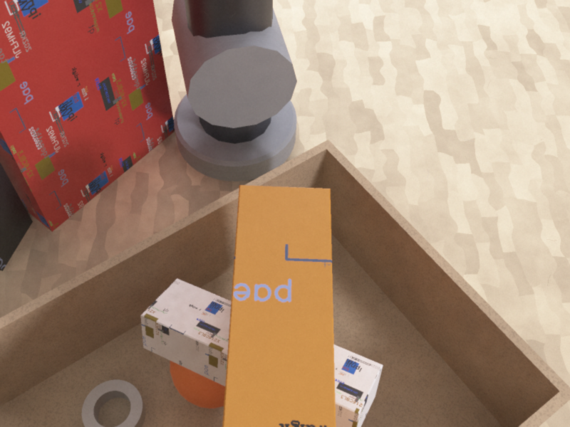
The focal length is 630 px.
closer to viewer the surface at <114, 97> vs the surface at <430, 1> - the surface at <114, 97>
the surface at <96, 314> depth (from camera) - 55.6 cm
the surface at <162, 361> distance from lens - 59.5 cm
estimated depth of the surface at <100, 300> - 54.3 cm
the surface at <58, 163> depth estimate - 62.3 cm
